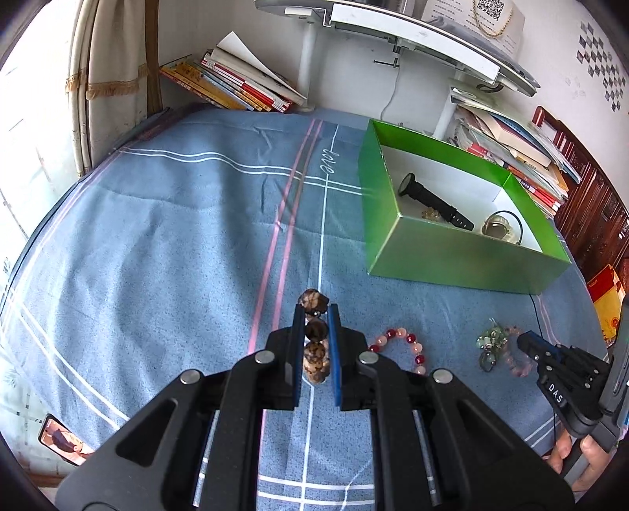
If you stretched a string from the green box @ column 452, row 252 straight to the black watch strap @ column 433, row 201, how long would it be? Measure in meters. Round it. About 0.12 metres, straight-line.
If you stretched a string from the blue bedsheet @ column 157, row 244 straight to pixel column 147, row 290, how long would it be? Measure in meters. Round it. About 0.05 metres, straight-line.
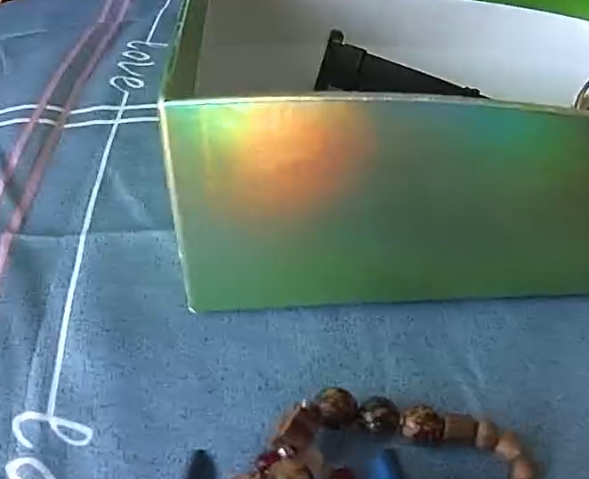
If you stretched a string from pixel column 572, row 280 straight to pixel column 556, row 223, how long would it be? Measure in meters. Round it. About 0.03 metres, straight-line.
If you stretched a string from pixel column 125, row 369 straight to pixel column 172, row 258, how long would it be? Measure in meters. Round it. About 0.05 metres, straight-line.
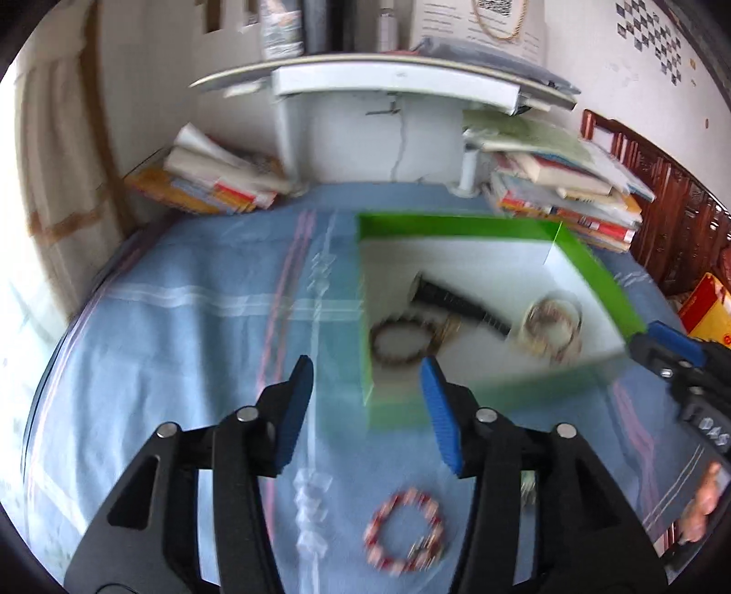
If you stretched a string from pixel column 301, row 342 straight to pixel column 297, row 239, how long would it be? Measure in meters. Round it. About 0.18 metres, straight-line.
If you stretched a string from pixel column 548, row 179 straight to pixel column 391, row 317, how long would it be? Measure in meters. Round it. About 0.29 metres, straight-line.
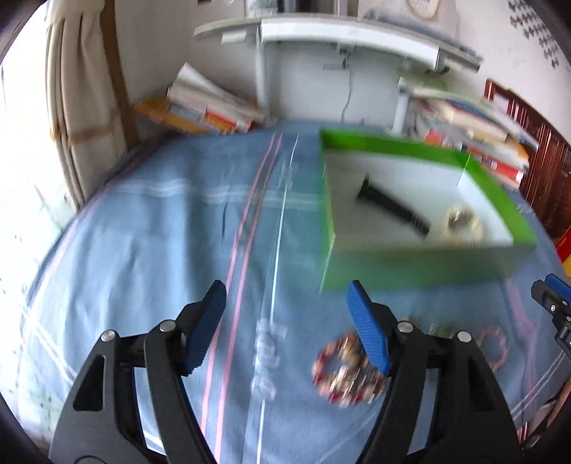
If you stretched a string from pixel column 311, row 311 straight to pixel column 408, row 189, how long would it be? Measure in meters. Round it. About 0.25 metres, straight-line.
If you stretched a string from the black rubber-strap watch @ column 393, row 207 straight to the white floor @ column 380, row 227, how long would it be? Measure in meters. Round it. About 0.03 metres, straight-line.
